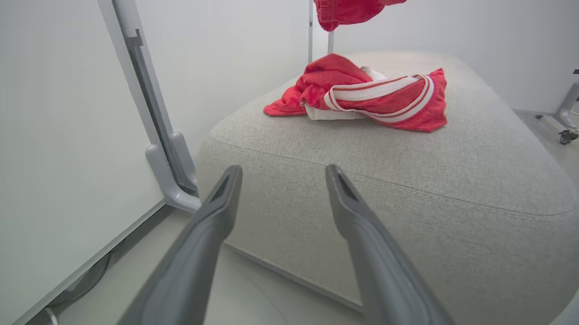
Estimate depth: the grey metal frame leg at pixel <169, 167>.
approximately 64.2 cm
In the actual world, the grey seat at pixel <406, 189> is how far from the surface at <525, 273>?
approximately 13.8 cm
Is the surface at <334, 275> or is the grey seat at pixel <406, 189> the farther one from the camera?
the surface at <334, 275>
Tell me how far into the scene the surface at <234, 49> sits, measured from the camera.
approximately 78.9 cm
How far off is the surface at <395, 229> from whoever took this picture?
approximately 25.6 cm
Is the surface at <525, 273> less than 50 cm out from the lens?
yes
